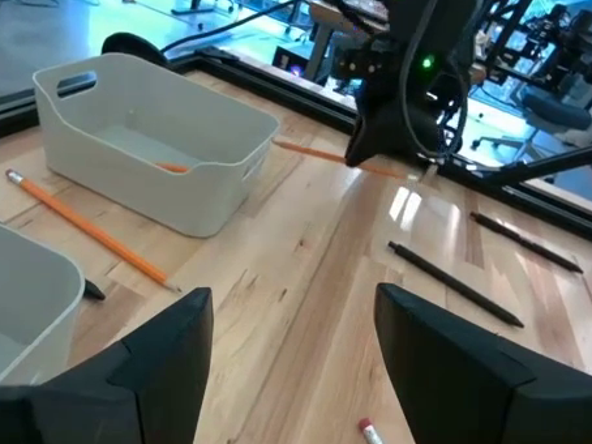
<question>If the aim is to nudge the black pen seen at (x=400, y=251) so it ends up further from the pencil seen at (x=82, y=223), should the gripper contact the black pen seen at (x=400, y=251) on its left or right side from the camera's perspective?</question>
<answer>Left</answer>
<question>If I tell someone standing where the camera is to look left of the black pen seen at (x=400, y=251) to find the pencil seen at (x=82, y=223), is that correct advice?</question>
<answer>Yes</answer>
